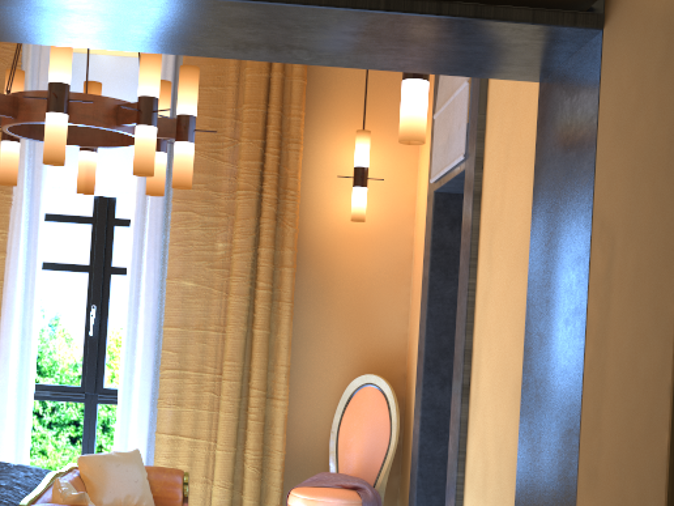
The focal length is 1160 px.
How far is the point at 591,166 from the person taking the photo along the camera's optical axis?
2.80m

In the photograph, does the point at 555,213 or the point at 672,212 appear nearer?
the point at 672,212

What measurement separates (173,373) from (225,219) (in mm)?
952

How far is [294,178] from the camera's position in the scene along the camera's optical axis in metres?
6.78

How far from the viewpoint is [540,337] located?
10.3 feet

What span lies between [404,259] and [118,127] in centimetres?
263

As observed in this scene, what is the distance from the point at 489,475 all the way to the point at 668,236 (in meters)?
2.51

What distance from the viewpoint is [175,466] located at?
263 inches

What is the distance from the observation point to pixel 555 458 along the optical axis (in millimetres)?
2906

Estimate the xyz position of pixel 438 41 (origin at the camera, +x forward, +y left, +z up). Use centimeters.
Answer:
(298, -26, 54)

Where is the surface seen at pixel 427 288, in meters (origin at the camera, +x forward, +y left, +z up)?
(6.20, -0.48, -0.19)

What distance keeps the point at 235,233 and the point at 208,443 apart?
1238 mm

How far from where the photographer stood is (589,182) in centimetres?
281

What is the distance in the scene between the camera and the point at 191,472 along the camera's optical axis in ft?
21.9

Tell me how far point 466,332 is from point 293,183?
2010mm

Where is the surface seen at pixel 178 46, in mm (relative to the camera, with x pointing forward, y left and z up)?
(3185, 435, 564)

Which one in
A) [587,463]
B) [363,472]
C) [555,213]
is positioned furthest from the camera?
[363,472]

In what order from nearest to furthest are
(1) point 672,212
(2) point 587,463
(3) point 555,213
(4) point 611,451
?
1. (1) point 672,212
2. (4) point 611,451
3. (2) point 587,463
4. (3) point 555,213

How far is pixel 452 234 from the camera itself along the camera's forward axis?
245 inches

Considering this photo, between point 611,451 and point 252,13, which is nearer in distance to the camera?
point 611,451

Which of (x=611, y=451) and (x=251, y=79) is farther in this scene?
(x=251, y=79)

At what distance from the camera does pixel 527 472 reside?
3.17 metres

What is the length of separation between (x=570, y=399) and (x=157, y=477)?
11.6ft
